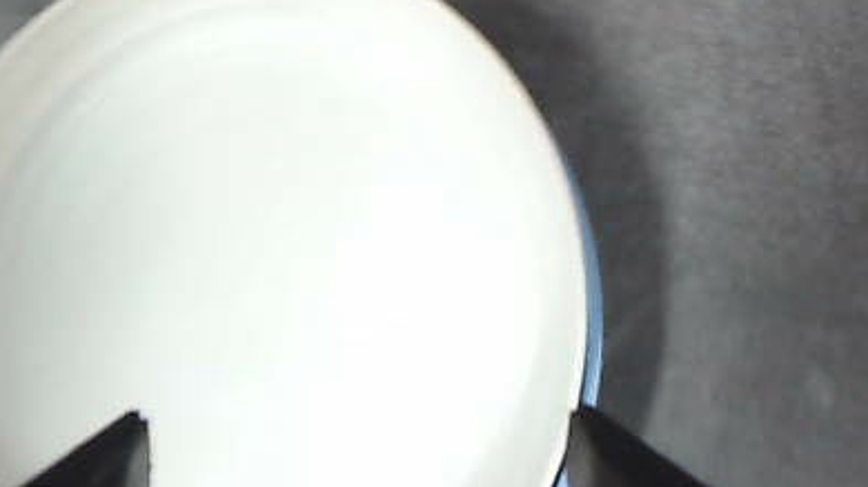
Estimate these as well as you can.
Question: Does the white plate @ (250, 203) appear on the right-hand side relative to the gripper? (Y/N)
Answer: N

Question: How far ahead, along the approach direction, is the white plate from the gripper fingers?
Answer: The white plate: 16.9 cm.

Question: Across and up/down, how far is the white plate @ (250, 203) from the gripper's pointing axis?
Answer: You'd move 3.1 cm left and 3.4 cm down.

